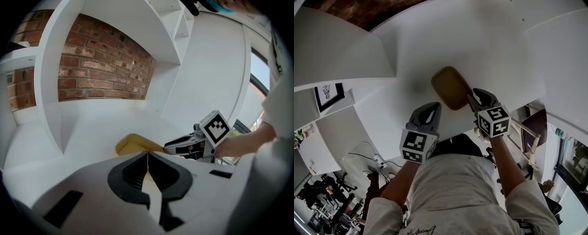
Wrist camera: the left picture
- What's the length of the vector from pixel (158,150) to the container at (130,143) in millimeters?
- 106 mm
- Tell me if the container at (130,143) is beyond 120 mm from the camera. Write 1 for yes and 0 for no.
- 1
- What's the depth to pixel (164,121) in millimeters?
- 581 mm
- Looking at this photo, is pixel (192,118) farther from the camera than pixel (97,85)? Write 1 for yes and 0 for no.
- 1
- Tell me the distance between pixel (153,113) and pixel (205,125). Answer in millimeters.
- 565 mm
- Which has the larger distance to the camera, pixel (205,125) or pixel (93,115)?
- Pixel (93,115)
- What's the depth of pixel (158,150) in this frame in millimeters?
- 231 mm
